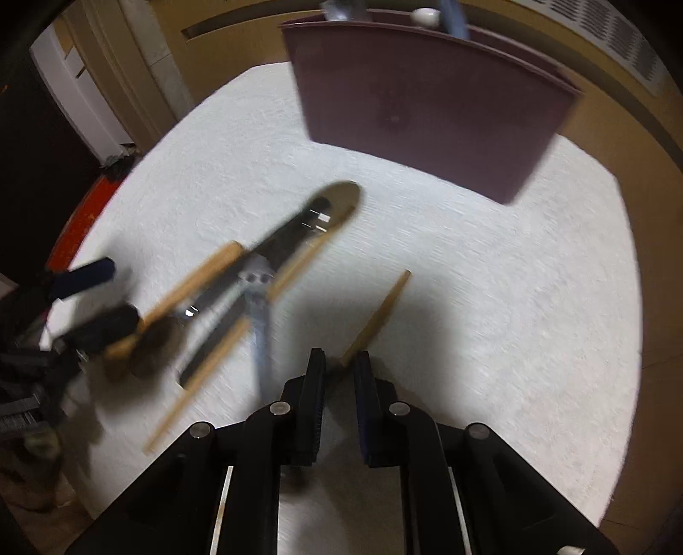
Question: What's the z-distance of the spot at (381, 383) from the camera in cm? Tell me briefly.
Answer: From the viewpoint of this photo, the spot at (381, 383) is 9.7 cm away.

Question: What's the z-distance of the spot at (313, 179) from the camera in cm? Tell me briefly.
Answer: From the viewpoint of this photo, the spot at (313, 179) is 17.5 cm away.

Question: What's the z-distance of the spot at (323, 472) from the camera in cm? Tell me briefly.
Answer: From the viewpoint of this photo, the spot at (323, 472) is 10.9 cm away.

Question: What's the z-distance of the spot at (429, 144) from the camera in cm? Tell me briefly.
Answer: From the viewpoint of this photo, the spot at (429, 144) is 14.7 cm away.

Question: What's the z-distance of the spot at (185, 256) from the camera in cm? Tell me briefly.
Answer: From the viewpoint of this photo, the spot at (185, 256) is 16.1 cm away.

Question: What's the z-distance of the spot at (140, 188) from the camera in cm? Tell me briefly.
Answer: From the viewpoint of this photo, the spot at (140, 188) is 20.1 cm away.

